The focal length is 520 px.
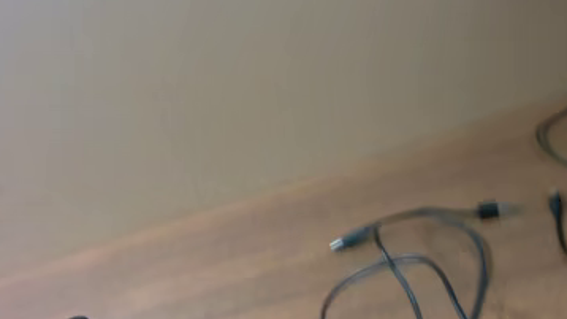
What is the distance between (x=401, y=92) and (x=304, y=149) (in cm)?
13.7

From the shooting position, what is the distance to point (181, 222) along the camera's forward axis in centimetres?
67.7

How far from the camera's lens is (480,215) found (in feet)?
1.404

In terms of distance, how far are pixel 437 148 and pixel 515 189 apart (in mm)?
145

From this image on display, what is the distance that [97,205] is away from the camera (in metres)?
0.696

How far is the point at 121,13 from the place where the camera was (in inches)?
23.30

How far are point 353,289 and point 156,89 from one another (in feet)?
1.135

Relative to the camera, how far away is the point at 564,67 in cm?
56.7

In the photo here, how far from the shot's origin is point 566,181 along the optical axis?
42.5cm

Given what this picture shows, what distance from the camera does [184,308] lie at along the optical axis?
1.626 ft

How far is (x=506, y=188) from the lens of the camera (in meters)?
0.455

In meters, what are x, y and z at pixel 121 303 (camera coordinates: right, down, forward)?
(-0.164, 0.148, 0.553)

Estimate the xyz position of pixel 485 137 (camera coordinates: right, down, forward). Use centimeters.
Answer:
(23.1, -2.5, 56.2)

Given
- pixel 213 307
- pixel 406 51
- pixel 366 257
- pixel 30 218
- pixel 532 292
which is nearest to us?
pixel 532 292

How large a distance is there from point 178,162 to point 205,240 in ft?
0.363

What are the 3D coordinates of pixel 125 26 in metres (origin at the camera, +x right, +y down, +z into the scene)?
(-0.173, -0.148, 0.597)

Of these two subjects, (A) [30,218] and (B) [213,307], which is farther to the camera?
(A) [30,218]

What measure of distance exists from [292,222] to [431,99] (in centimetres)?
22.1

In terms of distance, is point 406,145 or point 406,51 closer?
point 406,51

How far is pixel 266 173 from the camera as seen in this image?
25.83 inches

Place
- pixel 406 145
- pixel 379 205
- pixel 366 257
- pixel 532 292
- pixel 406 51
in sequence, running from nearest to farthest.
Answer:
pixel 532 292
pixel 366 257
pixel 379 205
pixel 406 51
pixel 406 145

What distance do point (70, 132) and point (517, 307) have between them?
543 mm

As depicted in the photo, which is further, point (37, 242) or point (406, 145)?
point (37, 242)
